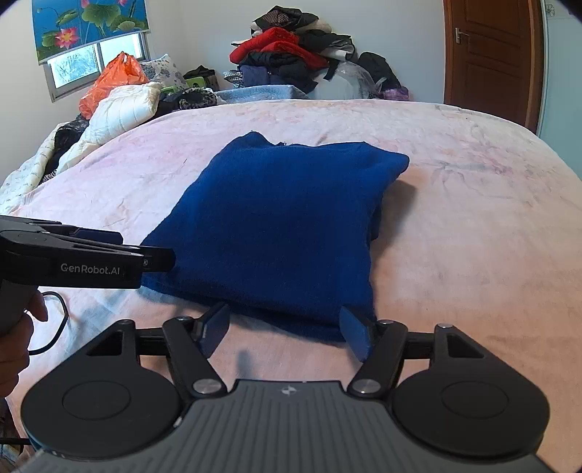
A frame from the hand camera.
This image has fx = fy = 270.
Please compute the straight-line distance between the point at x=131, y=302 and the point at x=66, y=154. Report lengths in centimeters. Format: JSON
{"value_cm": 93.4}

Need the farther of the point at x=66, y=154 and the point at x=173, y=306 from the camera. Format: JSON
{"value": "point at x=66, y=154"}

In this image, which is closer: the point at x=344, y=256 or the point at x=442, y=352? Format: JSON
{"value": "point at x=442, y=352"}

Now determine: the point at x=429, y=197 or the point at x=162, y=396, which is farther from the camera? Format: JSON
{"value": "point at x=429, y=197"}

